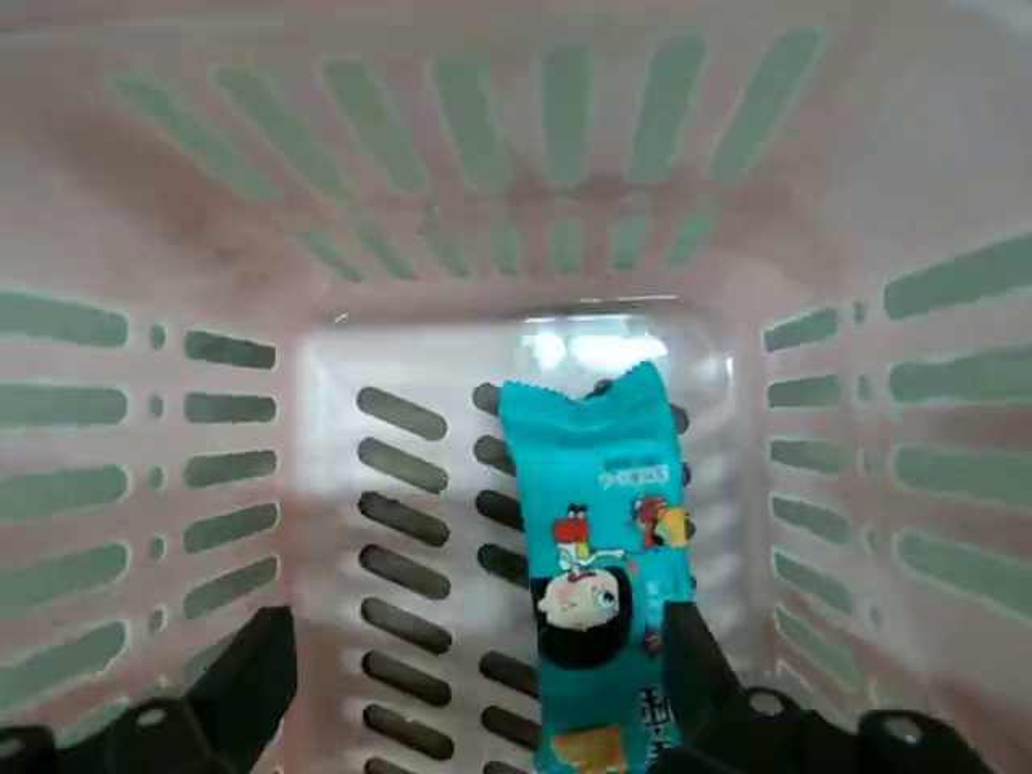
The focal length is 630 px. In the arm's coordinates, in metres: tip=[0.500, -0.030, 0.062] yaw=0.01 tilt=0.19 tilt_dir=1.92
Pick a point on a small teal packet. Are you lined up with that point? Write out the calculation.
Small teal packet: at (603, 563)
Where the gripper would land: (505, 561)
Error right in the picture ~ 0.031 m
Error up in the picture ~ 0.007 m
Picture right, in the arm's axes = (cos(yaw), sin(yaw)) = (cos(0.01), sin(0.01)) = (1.000, 0.010)
Picture up, in the arm's axes = (-sin(yaw), cos(yaw)) = (-0.010, 1.000)
Move = error right * picture right + error up * picture up = 0.031 * (1.000, 0.010) + 0.007 * (-0.010, 1.000) = (0.031, 0.007) m
New position = tip + move = (0.500, -0.030) + (0.031, 0.007) = (0.531, -0.023) m
Distance to move = sqrt(0.031**2 + 0.007**2) = 0.032 m
Lined up (within 0.02 m)? 0.032 >= 0.02, so no
